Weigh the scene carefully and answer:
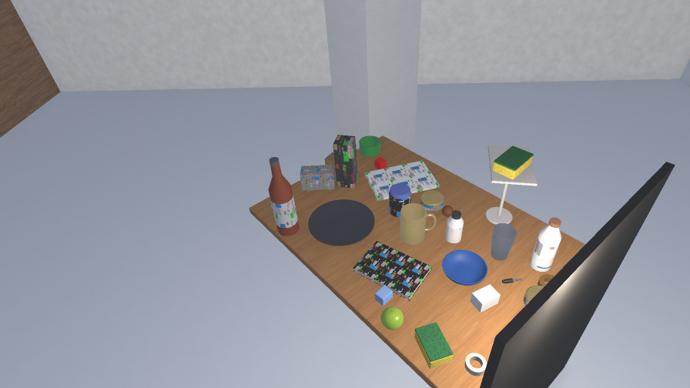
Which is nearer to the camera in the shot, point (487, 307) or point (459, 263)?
point (487, 307)

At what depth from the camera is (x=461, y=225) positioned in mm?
1341

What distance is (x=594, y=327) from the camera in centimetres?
183.6

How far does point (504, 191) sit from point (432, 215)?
257 mm

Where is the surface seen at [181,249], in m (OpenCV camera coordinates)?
(-0.928, 0.312, 2.369)

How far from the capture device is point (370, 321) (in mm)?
1182

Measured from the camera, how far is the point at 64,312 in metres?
2.083

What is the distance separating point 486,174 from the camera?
2.703 meters

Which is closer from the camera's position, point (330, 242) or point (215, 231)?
point (330, 242)

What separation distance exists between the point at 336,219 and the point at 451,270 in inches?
17.42

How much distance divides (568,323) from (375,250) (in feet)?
1.912

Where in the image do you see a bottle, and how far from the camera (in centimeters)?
(454, 227), 133.9 centimeters

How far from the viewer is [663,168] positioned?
3.422ft

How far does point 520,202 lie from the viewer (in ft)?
8.142

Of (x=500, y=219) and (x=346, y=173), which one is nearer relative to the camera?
(x=500, y=219)

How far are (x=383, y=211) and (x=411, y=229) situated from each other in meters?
0.200

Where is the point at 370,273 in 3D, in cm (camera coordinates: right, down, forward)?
(7.7, 24.6, 129.1)

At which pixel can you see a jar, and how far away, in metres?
(398, 198), 1.436 metres

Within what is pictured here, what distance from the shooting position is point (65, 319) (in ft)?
6.741

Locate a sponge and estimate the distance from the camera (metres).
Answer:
[433, 345], 1.070 metres
